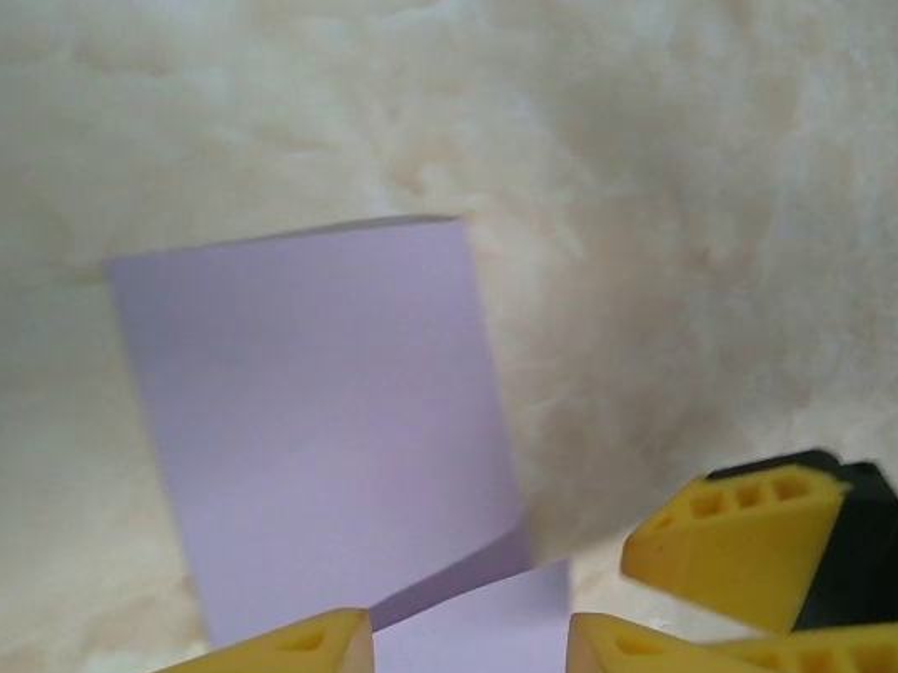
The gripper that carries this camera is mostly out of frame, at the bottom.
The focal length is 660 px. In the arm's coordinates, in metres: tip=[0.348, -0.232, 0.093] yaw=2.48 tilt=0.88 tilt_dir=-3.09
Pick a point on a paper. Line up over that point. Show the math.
Paper: pixel (327, 399)
Where the gripper would land: (245, 569)
Offset right in the image ~ 0.021 m
Offset up in the image ~ 0.040 m
Image right, in the arm's axes = (cos(yaw), sin(yaw)) = (cos(2.48), sin(2.48)) = (-0.789, 0.614)
Image up, in the arm's axes = (-sin(yaw), cos(yaw)) = (-0.614, -0.789)
Move = offset right * image right + offset up * image up = 0.021 * (-0.789, 0.614) + 0.040 * (-0.614, -0.789) = (-0.041, -0.019) m
Goal = tip + move = (0.348, -0.232) + (-0.041, -0.019) = (0.307, -0.251) m
Distance to move = sqrt((-0.041)**2 + (-0.019)**2) = 0.045 m
Lined up already (within 0.02 m)? 0.045 >= 0.02, so no
